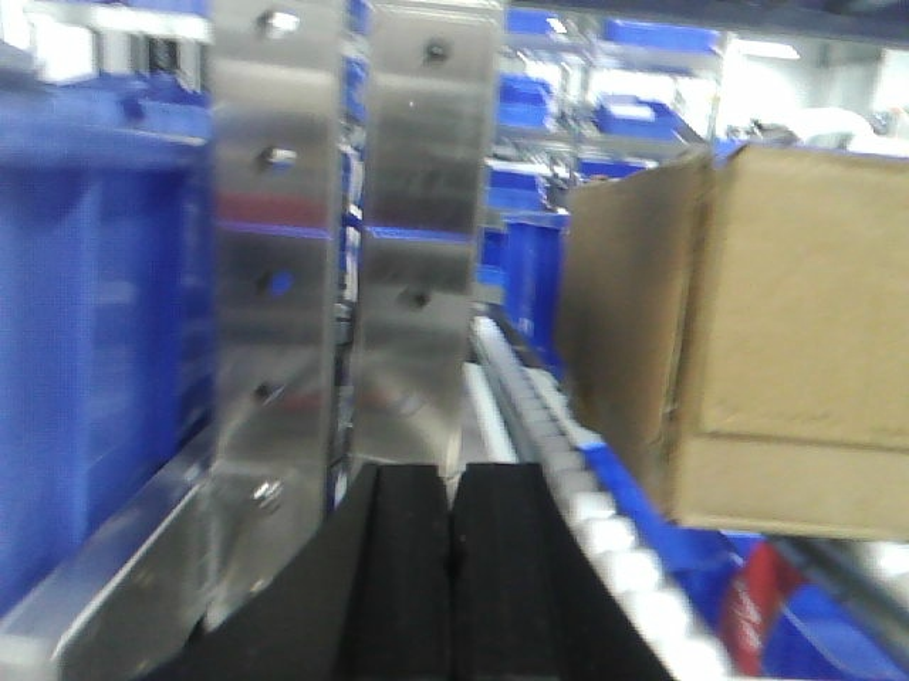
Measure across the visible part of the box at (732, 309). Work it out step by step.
Actual size ≈ 18.4 cm
Endpoints: (732, 155), (732, 528)
Size in the image = 528 - 155 = 373 px
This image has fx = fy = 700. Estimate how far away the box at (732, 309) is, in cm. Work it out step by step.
Distance from the camera = focal length × actual size / size in the image = 700 × 18.4 / 373 = 34.5 cm
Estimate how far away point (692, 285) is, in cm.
34.7
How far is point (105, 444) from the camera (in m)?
0.267
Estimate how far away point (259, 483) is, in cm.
29.7
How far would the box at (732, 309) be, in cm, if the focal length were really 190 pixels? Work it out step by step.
Distance from the camera = focal length × actual size / size in the image = 190 × 18.4 / 373 = 9.4 cm
